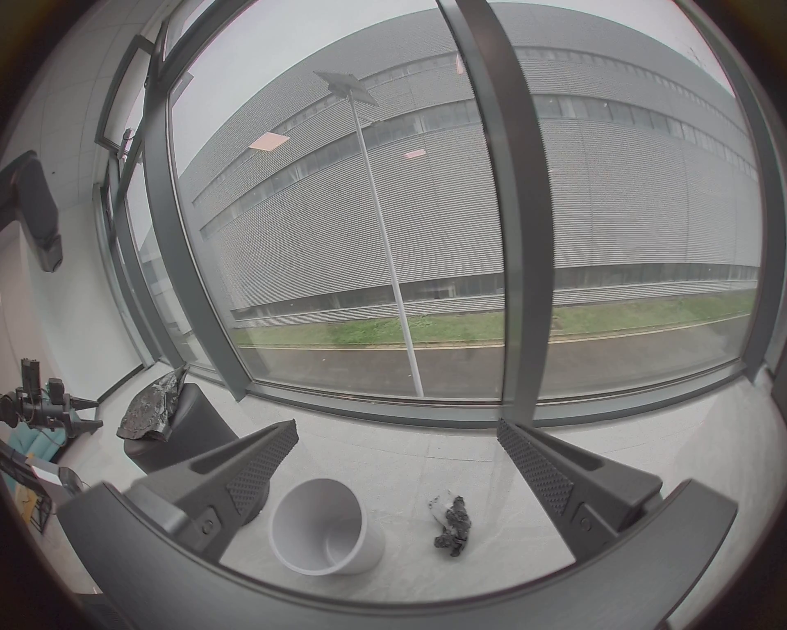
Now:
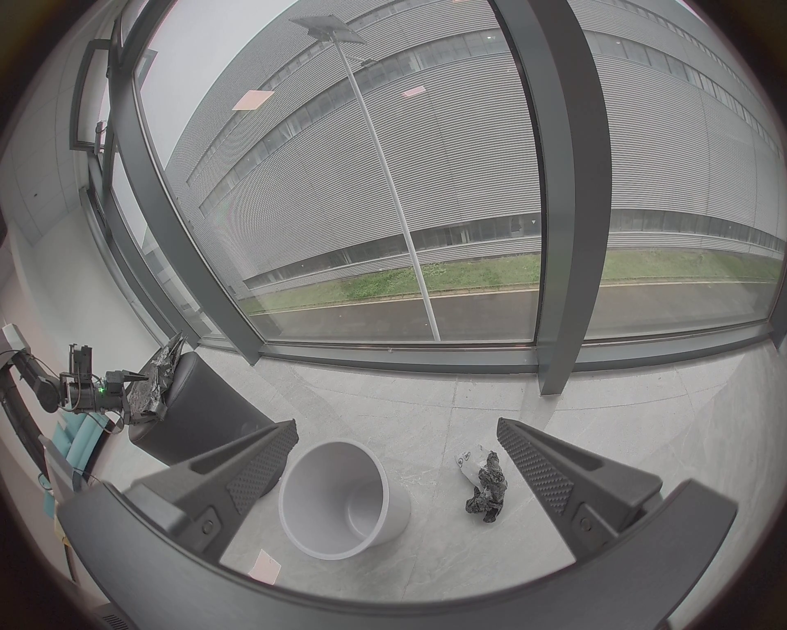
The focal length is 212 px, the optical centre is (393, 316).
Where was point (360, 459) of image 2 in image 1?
[343, 495]
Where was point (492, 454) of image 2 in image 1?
[458, 498]
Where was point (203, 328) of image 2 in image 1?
[188, 352]
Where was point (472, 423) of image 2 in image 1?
[443, 471]
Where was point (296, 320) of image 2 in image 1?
[287, 365]
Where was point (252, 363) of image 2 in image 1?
[238, 399]
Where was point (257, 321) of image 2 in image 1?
[248, 359]
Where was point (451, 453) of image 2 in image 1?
[423, 497]
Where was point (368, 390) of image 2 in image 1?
[350, 437]
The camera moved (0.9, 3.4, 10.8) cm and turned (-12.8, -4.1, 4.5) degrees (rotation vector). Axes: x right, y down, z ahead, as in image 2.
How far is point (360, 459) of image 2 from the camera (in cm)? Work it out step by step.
Match in image 1: (343, 495)
Lens distortion: too large to triangulate
Estimated depth: about 40.4 cm
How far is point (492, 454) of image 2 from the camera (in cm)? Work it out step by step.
Match in image 1: (458, 498)
Lens distortion: too large to triangulate
Estimated depth: about 42.2 cm
